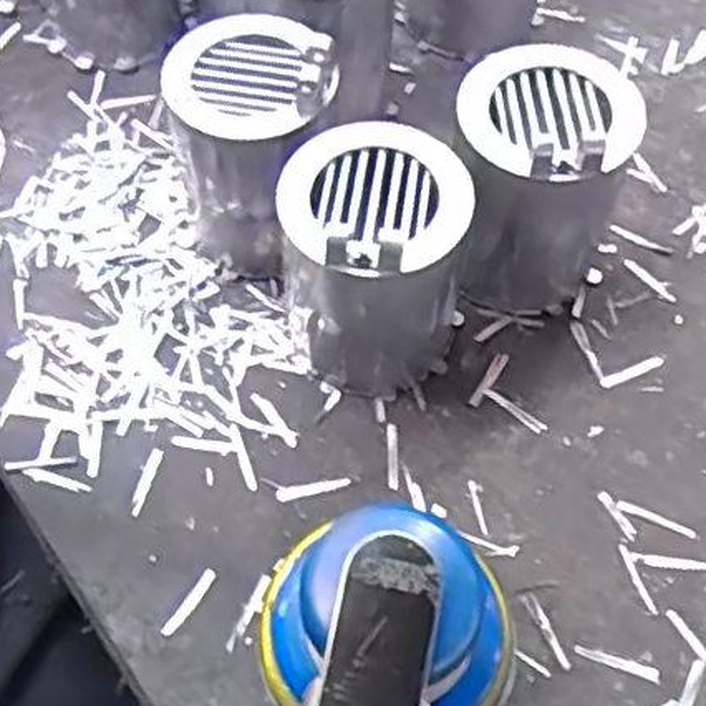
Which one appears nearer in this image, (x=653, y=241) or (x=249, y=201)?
(x=249, y=201)

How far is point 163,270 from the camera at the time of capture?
0.54m

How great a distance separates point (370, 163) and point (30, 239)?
0.23 m

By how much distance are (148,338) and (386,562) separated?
0.750ft

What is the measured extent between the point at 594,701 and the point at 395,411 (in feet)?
0.56

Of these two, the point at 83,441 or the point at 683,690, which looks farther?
the point at 83,441

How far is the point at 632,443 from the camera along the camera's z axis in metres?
0.48

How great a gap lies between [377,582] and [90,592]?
0.548ft

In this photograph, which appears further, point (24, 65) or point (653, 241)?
point (24, 65)

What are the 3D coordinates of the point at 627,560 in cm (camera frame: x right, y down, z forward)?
(13.1, 10.0, 45.0)

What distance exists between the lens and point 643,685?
0.42 meters

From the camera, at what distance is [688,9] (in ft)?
2.15

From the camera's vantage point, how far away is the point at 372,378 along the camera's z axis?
1.632 ft

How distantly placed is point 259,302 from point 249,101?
0.386ft

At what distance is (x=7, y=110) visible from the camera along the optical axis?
61.4 centimetres

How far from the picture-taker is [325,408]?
0.49 metres

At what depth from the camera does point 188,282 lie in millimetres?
536

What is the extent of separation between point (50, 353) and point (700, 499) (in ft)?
1.15

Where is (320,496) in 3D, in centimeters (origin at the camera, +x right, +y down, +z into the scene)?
(-1.6, 7.2, 46.7)

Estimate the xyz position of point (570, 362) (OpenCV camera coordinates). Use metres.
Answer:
(0.118, 0.005, 0.508)

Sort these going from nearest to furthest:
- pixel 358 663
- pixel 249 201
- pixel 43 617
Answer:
pixel 358 663 → pixel 249 201 → pixel 43 617

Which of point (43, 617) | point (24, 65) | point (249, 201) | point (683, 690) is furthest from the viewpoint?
point (24, 65)

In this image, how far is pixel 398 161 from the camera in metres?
0.44
